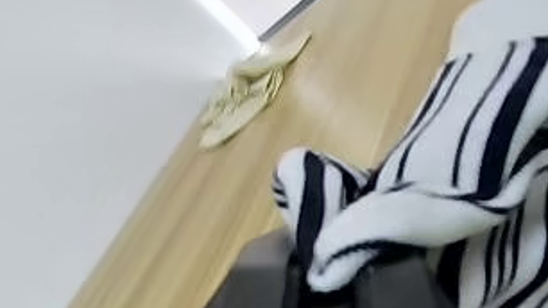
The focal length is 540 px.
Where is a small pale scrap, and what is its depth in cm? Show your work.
Location: (249, 88)
Edges: (201, 135), (300, 36)
Size in the image = sqrt((300 - 201)**2 + (135 - 36)**2) = 140 px
Physical size ~ 22.6 cm
Distance from the camera = focal length * physical size / size in the image = 540 * 22.6 / 140 = 87.2 cm
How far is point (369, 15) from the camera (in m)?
0.67
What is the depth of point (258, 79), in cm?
81.3
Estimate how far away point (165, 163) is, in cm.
92.5
